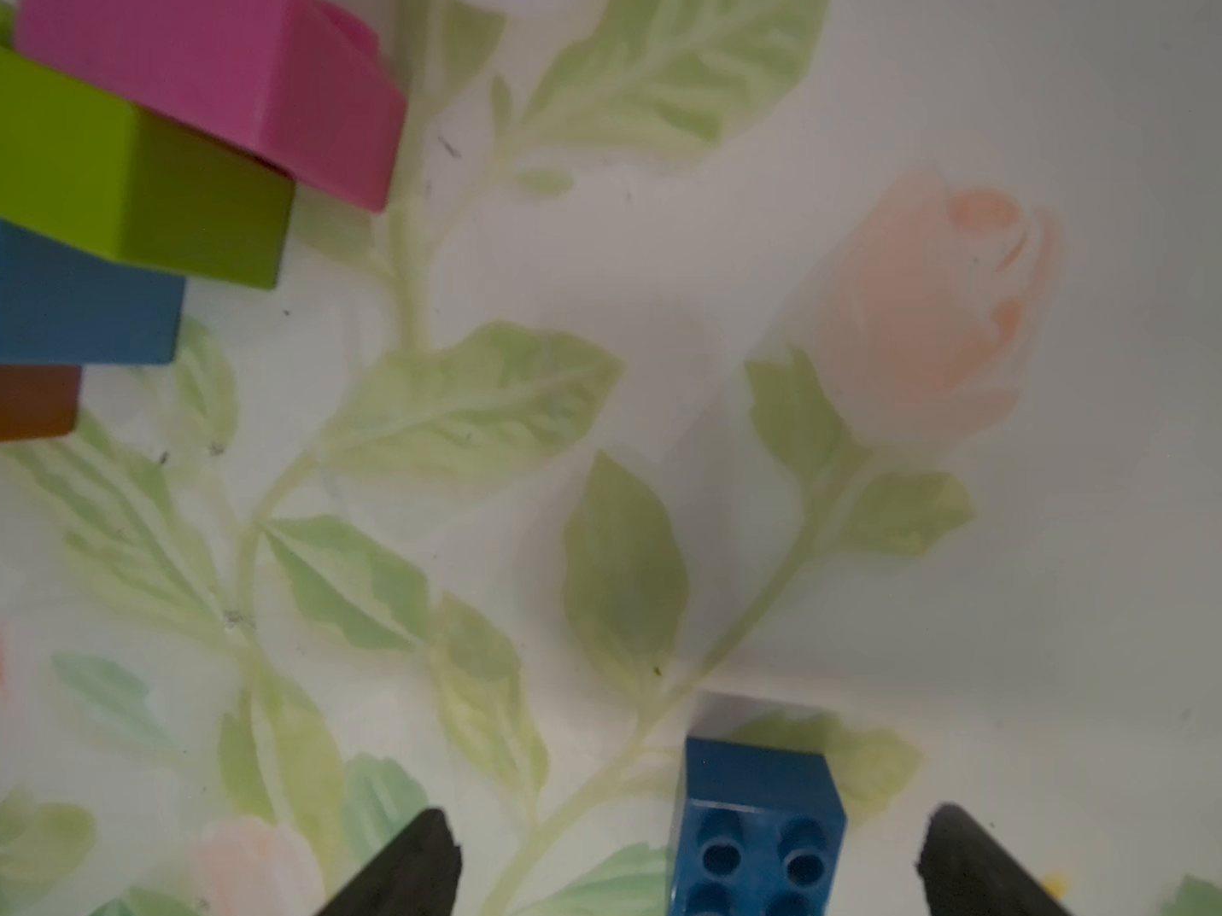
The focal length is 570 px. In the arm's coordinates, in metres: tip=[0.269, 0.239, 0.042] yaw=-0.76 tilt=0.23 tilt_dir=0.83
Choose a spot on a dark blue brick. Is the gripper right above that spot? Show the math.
Dark blue brick: at (754, 843)
Where the gripper would land: (693, 706)
Error right in the image ≈ 0.012 m
Error up in the image ≈ -0.016 m
Image right, in the arm's axes = (cos(yaw), sin(yaw)) = (cos(-0.76), sin(-0.76)) = (0.725, -0.689)
Image up, in the arm's axes = (-sin(yaw), cos(yaw)) = (0.689, 0.725)
Move = error right × image right + error up × image up = 0.012 × (0.725, -0.689) + (-0.016) × (0.689, 0.725) = (-0.002, -0.020) m
Target = tip + move = (0.269, 0.239) + (-0.002, -0.020) = (0.267, 0.219) m
Length of the move = √((-0.002)² + (-0.020)²) = 0.02010 m
Lined up (within 0.02 m)? 0.02010 ≥ 0.02, so no
